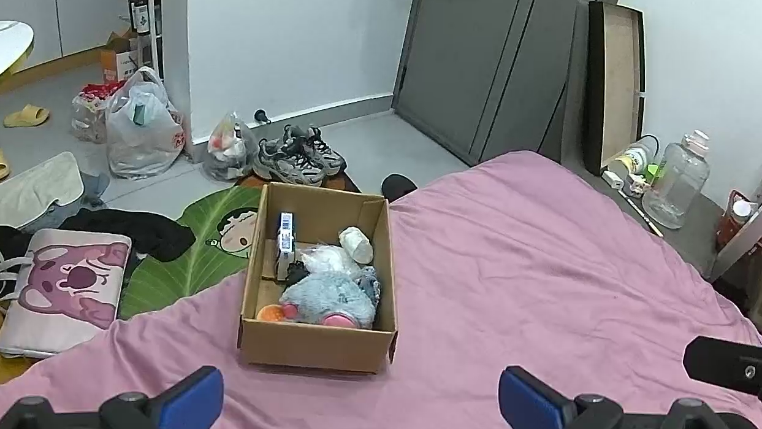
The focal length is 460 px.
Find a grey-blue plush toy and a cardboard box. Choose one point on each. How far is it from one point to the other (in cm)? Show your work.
Grey-blue plush toy: at (328, 297), depth ~ 46.0 cm
Cardboard box: at (321, 212), depth ~ 57.4 cm
Gap across the image ~ 10.1 cm
Depth gap = 57.4 - 46.0 = 11.4 cm
Total distance = sqrt(gap across the image**2 + depth gap**2) = sqrt(10.1**2 + 11.4**2) = 15.2 cm
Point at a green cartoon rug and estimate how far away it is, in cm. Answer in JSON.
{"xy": [222, 220], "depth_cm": 127.7}
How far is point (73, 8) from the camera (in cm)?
165.7
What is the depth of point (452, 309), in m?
0.58
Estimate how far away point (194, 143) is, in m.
1.40
